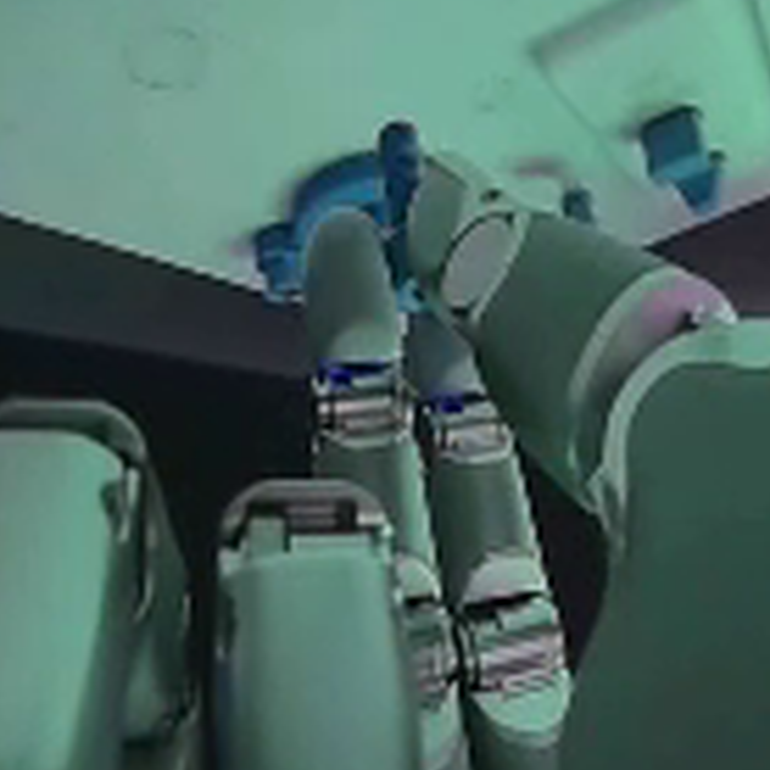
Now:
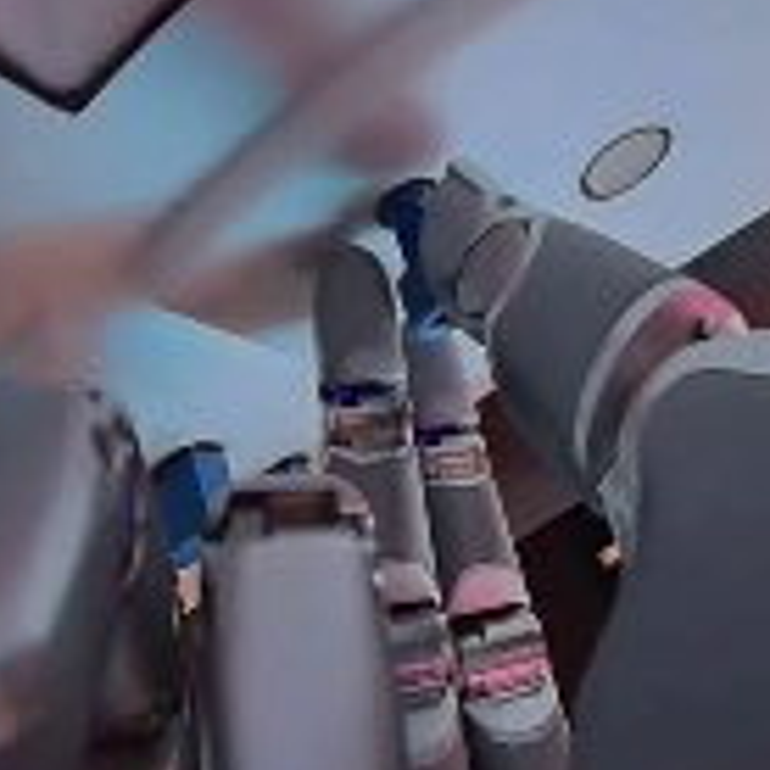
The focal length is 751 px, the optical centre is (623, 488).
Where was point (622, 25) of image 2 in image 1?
out of view
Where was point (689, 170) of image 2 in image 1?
out of view
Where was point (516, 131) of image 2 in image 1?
out of view
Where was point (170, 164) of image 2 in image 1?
out of view
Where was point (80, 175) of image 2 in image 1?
out of view
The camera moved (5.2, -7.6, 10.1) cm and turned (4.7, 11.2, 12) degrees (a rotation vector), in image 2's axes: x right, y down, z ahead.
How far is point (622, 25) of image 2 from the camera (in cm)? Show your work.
Match in image 1: out of view, so can't triangulate
Depth ≈ 12.0 cm
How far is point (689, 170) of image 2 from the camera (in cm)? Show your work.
Match in image 1: out of view, so can't triangulate
Depth ≈ 19.0 cm
